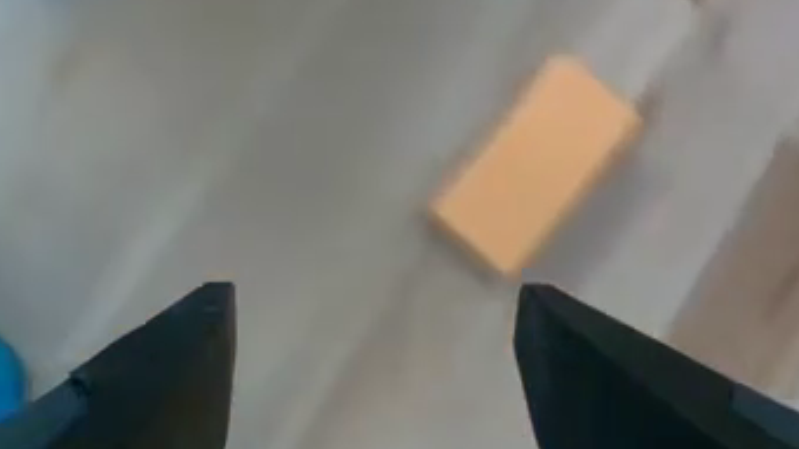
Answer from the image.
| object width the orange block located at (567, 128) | 3.0 centimetres. |
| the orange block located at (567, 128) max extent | 5.9 centimetres. |
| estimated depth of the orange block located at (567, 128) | 21.2 centimetres. |
